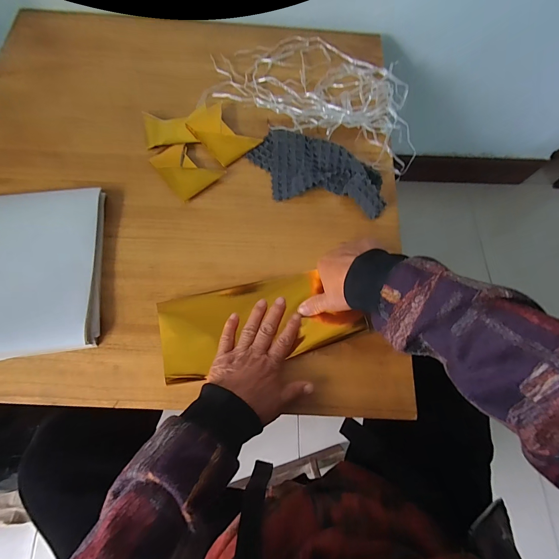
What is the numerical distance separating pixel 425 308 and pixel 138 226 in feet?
1.23

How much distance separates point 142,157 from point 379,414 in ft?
1.58

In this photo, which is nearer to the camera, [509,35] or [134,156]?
[134,156]

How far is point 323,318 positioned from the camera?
39.5cm

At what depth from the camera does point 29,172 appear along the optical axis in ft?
1.46

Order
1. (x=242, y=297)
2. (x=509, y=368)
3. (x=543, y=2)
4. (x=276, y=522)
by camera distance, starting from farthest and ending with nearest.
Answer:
1. (x=543, y=2)
2. (x=242, y=297)
3. (x=276, y=522)
4. (x=509, y=368)

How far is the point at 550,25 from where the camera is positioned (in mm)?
675

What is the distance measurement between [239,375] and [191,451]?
0.295ft

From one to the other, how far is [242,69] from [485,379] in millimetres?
567

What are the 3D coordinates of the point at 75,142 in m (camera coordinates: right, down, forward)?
(-0.313, -0.211, 0.468)

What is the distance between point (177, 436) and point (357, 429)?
29.7 centimetres

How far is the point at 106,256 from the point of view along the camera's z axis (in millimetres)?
407

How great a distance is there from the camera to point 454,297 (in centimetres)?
24.0

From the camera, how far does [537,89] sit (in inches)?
29.74

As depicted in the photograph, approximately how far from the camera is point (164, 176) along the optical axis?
452 millimetres

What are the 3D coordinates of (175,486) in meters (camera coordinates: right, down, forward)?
(-0.082, 0.162, 0.239)

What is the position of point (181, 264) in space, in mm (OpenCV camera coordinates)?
(-131, -21, 408)

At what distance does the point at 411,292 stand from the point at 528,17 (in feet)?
2.87

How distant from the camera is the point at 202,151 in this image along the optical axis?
463 mm

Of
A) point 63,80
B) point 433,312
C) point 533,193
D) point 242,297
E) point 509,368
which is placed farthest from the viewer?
point 533,193

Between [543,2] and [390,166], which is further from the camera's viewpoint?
[543,2]

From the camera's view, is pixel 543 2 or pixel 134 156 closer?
pixel 134 156

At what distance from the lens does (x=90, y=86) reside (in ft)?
1.68
